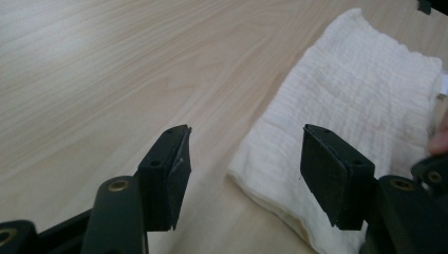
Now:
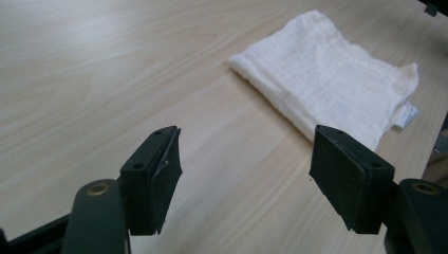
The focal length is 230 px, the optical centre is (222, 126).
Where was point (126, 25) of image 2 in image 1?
[70, 93]
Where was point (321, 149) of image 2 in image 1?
on the gripper
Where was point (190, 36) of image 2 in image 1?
[160, 95]
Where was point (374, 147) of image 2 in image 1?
hidden
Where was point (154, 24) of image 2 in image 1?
[110, 84]
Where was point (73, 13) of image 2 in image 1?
out of view
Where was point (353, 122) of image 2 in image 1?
hidden
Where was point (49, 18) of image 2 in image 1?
out of view
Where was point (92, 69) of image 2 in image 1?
[22, 181]
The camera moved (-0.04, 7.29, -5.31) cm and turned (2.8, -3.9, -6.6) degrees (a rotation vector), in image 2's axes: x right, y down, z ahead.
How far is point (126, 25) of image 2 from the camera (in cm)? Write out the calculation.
Match in image 1: (70, 93)
Lens distortion: small
With the camera's turn undone = (70, 93) rotated by (-2.8, 3.9, 6.6) degrees = (96, 90)
Parallax in y = 90 - 25 = 65 px
Pixels from centre = 90 - 126 = -36 px
Depth = (focal length · move down - pixels from centre · move ahead) / parallax = (230 · 7.29 - (-36) · (-5.31)) / 65 = (1676.7 - 191.16) / 65 = 1485.54 / 65 = 22.9 cm
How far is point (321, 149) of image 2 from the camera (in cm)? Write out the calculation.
Match in image 1: it moves with the camera, so can't triangulate
Depth by eye ≈ 9.2 cm
